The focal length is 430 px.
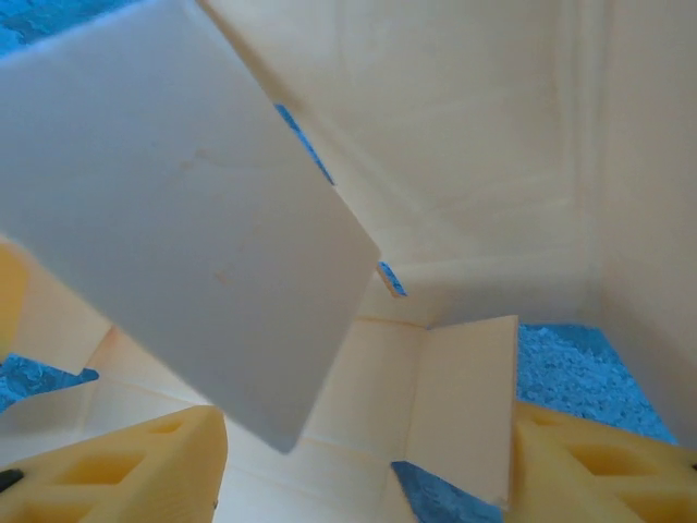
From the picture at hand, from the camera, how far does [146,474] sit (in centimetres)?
6.4

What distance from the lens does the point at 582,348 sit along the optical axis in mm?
155

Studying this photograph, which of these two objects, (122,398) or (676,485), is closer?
(676,485)

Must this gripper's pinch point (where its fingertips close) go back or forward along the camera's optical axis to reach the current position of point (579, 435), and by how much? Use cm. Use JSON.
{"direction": "back", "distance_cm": 2.0}

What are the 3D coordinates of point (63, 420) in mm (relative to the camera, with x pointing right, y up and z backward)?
(-120, -66, -177)

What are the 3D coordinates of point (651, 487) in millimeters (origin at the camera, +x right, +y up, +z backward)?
(42, -31, -58)

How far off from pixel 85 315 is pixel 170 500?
131mm

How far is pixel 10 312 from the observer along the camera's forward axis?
0.14 metres

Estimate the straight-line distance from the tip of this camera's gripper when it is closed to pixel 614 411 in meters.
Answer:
0.10

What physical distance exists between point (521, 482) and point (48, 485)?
0.08m

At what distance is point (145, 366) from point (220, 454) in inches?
3.96

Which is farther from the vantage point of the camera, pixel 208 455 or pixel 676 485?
pixel 208 455

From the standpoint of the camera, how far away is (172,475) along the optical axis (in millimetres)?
70

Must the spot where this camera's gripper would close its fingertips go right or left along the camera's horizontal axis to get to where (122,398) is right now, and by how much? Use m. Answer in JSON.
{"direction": "left", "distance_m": 0.094}

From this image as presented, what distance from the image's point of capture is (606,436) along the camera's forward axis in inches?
2.85

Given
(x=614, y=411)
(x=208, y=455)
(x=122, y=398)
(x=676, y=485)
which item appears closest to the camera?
(x=676, y=485)

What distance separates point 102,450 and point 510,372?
7.3 centimetres

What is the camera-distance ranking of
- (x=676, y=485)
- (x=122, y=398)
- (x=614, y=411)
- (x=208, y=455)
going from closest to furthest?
(x=676, y=485)
(x=208, y=455)
(x=614, y=411)
(x=122, y=398)

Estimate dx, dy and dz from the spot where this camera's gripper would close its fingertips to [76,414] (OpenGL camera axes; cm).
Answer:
(-11.6, -2.9, -8.3)

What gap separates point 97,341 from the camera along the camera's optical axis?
0.18m

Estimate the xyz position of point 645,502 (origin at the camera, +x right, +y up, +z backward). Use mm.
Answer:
(41, -34, -59)

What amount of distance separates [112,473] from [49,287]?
0.11m

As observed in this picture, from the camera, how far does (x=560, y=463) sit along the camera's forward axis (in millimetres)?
64

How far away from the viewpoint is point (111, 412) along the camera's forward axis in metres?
0.17

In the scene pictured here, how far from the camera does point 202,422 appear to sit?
0.08 metres
